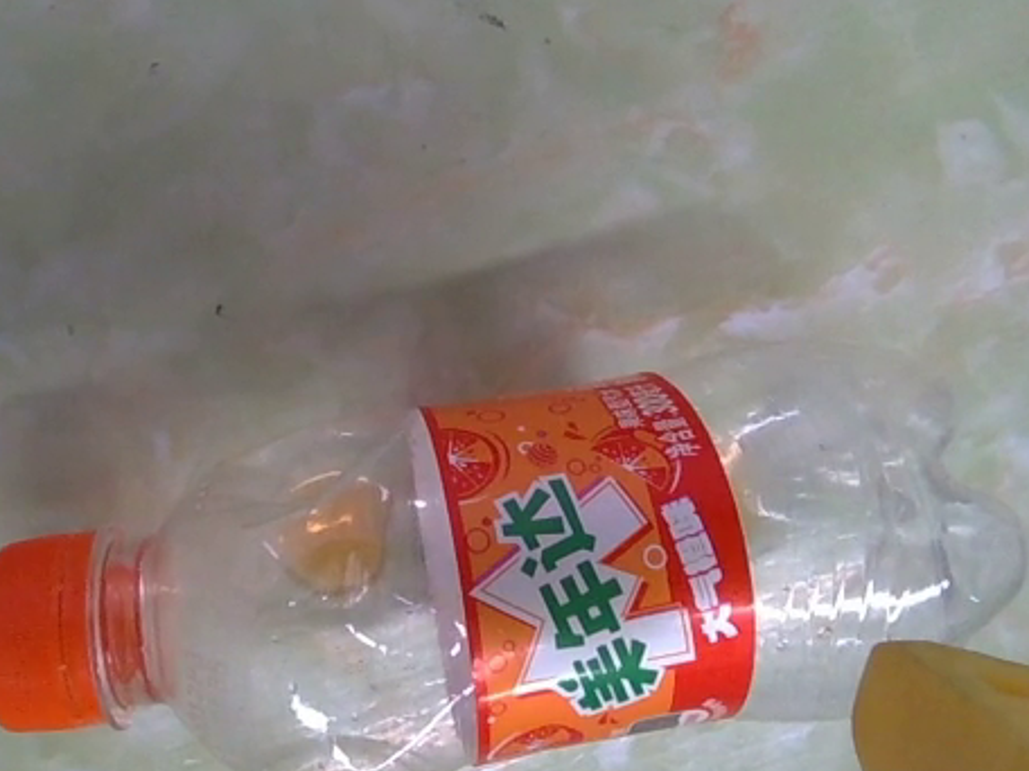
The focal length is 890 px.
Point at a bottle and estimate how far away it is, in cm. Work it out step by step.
Position in the image: (375, 607)
Endpoints: (468, 405), (524, 752)
Size in pixels = √((524 - 468)² + (752 - 405)²) = 351 px
Real size ≈ 5.2 cm
Depth = focal length · real size / size in pixels = 890 · 5.2 / 351 = 13.2 cm
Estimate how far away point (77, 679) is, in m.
0.129
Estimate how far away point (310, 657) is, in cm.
12.3
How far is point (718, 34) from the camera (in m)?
0.179
